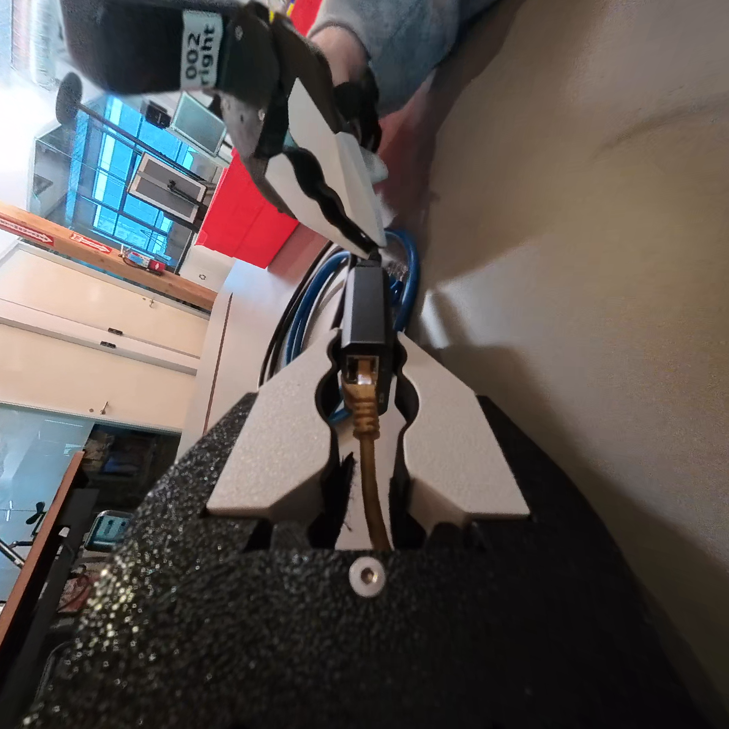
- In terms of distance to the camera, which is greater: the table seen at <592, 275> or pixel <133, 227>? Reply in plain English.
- Between pixel <133, 227> and the table seen at <592, 275>, the one that lies farther from the camera is pixel <133, 227>.
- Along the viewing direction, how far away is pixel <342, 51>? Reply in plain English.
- The distance between the lens and pixel <342, 51> is 19.6cm.
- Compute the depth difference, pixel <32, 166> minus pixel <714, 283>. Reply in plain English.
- The camera's distance to pixel <32, 166> is greater than its distance to pixel <714, 283> by 338.5cm.
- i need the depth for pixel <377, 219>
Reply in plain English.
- Pixel <377, 219> is at a depth of 18.7cm.
